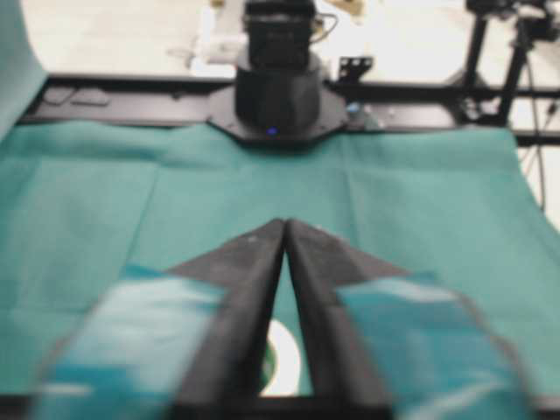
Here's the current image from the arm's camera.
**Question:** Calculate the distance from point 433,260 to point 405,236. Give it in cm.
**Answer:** Approximately 4.4 centimeters.

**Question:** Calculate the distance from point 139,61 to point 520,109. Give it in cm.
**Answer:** Approximately 248.3 centimeters.

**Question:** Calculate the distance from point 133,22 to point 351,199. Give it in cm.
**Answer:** Approximately 332.0 centimeters.

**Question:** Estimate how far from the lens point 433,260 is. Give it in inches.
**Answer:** Approximately 23.1 inches.

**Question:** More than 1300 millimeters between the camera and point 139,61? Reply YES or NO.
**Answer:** YES.

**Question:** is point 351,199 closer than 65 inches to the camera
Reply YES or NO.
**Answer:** YES.

